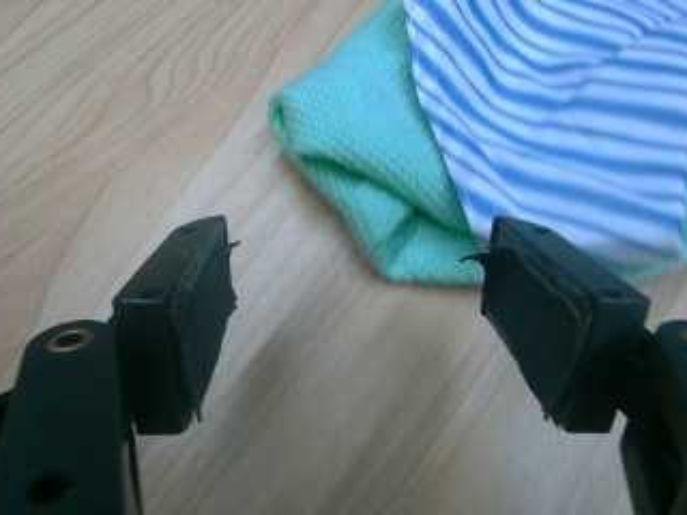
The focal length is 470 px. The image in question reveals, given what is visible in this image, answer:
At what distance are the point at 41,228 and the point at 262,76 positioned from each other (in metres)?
0.087

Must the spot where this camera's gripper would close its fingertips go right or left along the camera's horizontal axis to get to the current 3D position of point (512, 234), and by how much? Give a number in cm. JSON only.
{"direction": "right", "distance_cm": 2.8}

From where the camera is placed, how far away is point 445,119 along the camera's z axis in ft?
0.434

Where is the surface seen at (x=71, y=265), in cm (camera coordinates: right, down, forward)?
(-7.7, 0.2, 12.8)

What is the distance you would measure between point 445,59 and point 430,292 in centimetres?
7.0

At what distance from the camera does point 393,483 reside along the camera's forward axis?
4.17 inches

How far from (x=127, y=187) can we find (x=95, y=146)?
21 mm

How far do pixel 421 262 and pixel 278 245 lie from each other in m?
0.040

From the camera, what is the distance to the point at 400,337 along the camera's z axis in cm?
12.1

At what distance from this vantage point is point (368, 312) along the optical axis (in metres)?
0.124

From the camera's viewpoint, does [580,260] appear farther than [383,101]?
No

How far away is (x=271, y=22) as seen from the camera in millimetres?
176

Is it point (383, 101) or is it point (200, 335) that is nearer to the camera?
point (200, 335)

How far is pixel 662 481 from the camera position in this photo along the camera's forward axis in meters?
0.063

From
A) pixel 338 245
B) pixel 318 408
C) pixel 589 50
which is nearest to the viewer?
pixel 318 408

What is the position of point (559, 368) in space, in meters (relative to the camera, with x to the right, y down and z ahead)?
(0.035, 0.018, 0.076)

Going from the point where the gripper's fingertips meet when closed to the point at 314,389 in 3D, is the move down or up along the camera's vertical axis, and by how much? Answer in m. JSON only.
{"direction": "down", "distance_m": 0.030}

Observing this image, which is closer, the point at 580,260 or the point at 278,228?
the point at 580,260

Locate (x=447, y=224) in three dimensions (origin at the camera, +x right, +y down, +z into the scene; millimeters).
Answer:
(28, -9, 129)

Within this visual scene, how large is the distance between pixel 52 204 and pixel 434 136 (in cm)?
11.5

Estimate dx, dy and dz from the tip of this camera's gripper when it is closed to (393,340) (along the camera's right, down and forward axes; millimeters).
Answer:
(7, 19, 9)

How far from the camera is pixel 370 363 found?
118 millimetres

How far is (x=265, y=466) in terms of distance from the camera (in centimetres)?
10.7

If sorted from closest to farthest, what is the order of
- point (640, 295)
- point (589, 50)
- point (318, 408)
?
point (640, 295)
point (318, 408)
point (589, 50)

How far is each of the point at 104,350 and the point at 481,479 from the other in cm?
8.6

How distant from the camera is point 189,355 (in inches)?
3.01

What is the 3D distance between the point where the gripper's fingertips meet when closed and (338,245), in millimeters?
23
